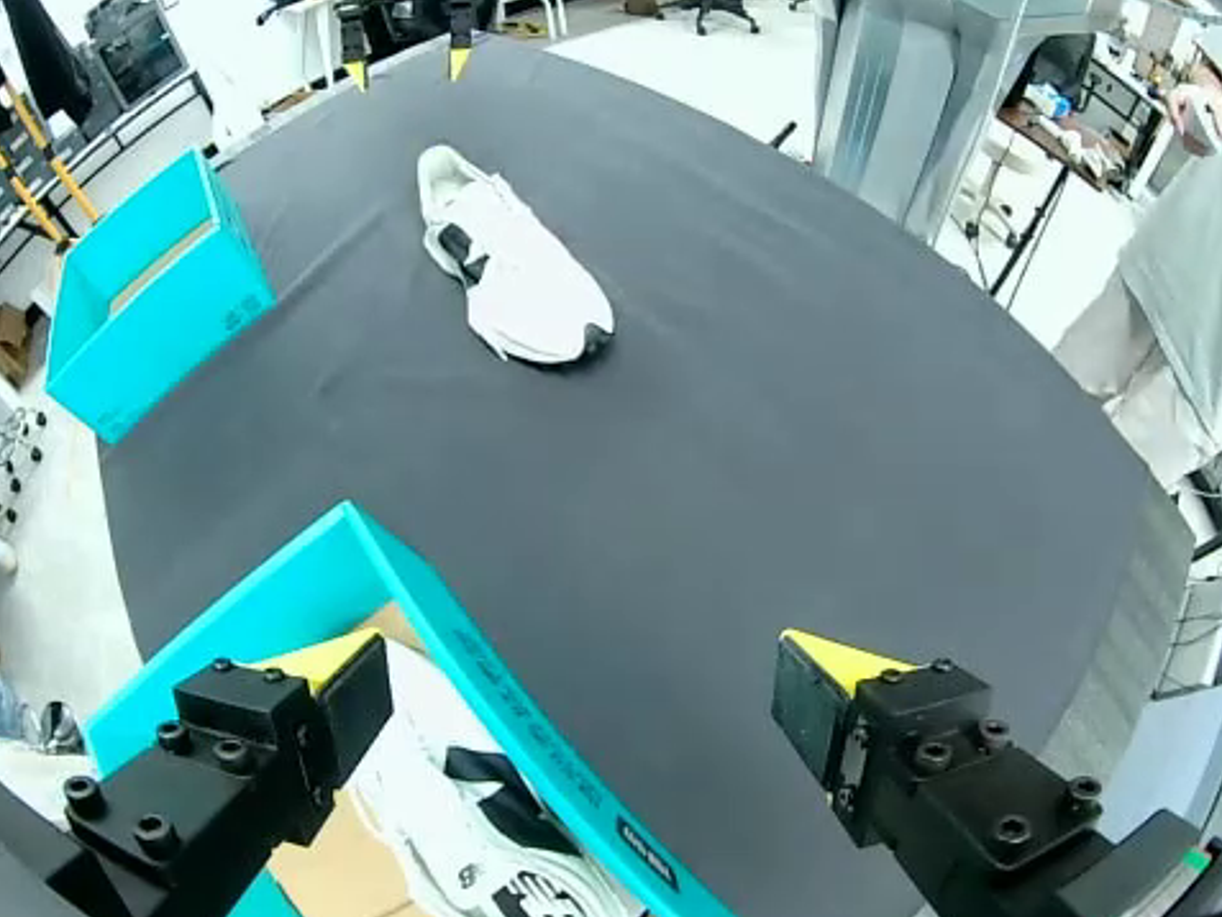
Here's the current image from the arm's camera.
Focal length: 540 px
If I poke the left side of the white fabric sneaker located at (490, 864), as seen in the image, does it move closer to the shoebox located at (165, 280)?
No.

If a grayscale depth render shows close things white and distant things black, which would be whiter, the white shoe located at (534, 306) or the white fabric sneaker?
The white fabric sneaker.

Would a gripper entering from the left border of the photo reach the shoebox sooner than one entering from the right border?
Yes.

